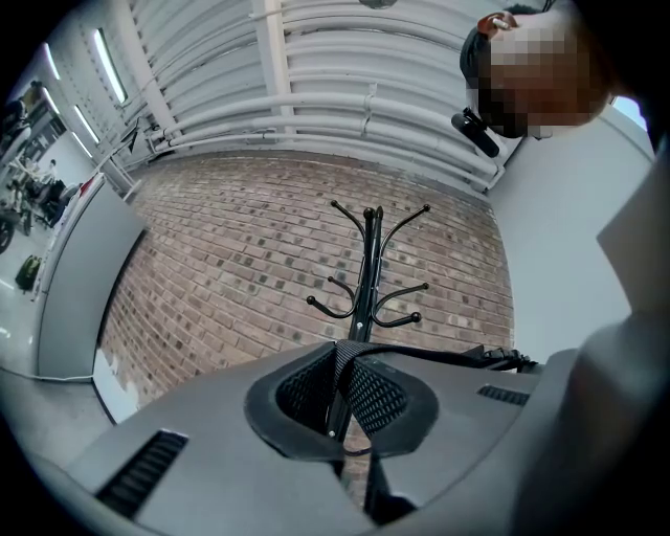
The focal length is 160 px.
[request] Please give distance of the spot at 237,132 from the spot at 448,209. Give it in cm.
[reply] 183.8 centimeters
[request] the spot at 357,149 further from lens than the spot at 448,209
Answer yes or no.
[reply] yes
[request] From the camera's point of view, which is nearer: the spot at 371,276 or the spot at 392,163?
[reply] the spot at 371,276
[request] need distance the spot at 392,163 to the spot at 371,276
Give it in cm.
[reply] 116.2 centimeters
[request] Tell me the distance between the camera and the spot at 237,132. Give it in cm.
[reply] 102.7 centimeters
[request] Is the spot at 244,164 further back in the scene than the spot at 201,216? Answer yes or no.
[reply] yes
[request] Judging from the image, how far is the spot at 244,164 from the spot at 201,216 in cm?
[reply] 58.0 centimeters
